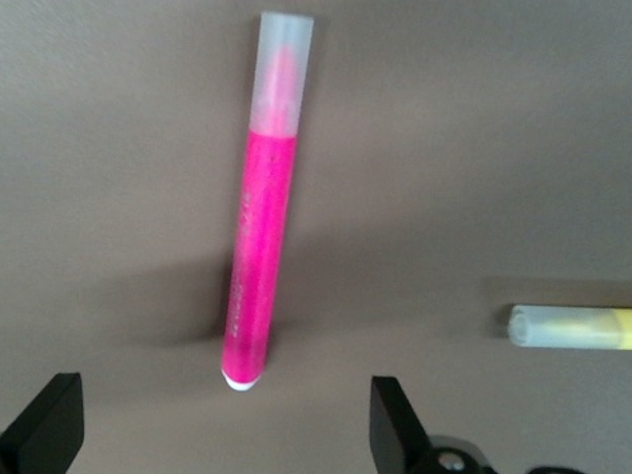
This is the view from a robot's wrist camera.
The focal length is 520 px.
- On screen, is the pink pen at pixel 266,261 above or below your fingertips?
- above
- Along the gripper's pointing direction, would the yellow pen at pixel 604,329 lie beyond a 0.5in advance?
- yes
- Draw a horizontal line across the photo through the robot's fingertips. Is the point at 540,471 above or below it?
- below
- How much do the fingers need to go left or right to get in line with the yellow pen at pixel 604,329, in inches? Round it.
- 5in to the right
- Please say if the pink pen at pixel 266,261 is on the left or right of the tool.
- right
